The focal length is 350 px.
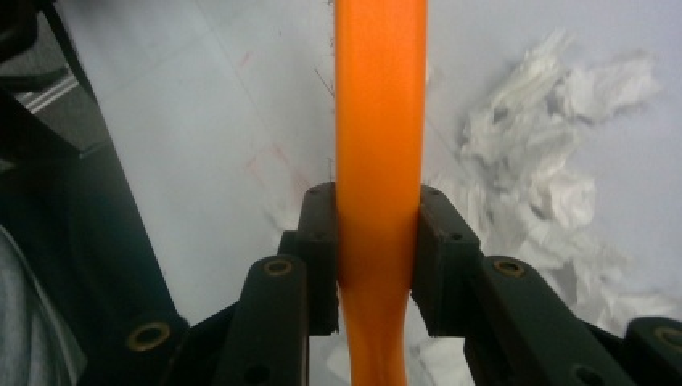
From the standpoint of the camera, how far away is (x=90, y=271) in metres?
0.296

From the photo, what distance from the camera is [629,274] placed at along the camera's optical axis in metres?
0.182

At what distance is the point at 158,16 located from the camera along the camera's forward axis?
0.278 metres

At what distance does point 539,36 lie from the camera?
0.219 meters

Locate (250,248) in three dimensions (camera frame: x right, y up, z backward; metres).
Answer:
(-0.058, -0.036, -0.224)

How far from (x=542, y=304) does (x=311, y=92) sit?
208 millimetres

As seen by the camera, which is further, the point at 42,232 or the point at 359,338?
the point at 42,232

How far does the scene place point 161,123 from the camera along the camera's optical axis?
25.6cm

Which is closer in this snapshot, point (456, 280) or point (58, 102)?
point (456, 280)

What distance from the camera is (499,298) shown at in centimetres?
6.3

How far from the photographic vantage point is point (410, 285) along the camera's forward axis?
9.6cm

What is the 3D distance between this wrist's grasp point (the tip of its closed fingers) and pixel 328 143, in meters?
0.125

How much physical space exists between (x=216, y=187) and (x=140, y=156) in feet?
0.219

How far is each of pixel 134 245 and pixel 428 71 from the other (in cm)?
27.2

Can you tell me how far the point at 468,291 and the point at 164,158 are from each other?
23.6cm

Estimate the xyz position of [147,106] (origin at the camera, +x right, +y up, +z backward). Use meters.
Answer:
(-0.145, 0.064, -0.262)

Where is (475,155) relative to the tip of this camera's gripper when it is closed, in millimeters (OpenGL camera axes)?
(72, 29, -98)

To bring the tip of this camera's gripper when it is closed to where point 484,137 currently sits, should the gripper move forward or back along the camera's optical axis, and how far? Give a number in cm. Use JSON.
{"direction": "forward", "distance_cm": 9.7}

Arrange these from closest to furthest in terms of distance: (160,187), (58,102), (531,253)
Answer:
(531,253) < (160,187) < (58,102)

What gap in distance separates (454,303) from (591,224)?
16.0 centimetres

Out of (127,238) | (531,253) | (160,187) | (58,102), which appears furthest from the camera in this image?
(58,102)

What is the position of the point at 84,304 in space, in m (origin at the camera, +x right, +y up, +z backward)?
(-0.214, -0.094, -0.290)

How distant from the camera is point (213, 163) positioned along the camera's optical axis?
0.242m

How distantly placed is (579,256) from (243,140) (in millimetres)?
215

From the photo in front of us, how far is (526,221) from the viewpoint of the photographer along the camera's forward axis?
19.4 centimetres

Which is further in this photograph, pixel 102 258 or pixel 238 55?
pixel 102 258

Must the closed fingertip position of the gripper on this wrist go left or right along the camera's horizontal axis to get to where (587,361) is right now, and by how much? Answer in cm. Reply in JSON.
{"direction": "right", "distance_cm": 2.6}
